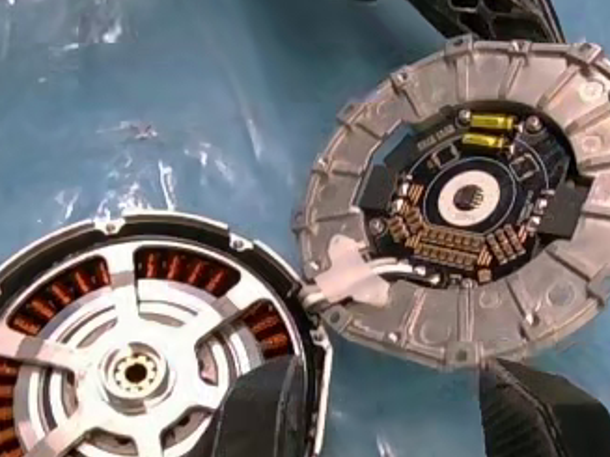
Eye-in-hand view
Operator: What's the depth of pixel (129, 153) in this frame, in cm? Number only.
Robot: 25.8
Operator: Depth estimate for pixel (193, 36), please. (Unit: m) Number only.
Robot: 0.293
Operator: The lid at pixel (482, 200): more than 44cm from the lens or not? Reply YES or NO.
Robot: NO
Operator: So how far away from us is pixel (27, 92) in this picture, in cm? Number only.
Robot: 27.1
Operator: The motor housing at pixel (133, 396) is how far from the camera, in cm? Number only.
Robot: 16.7
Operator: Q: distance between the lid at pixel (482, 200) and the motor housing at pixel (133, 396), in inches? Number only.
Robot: 3.7
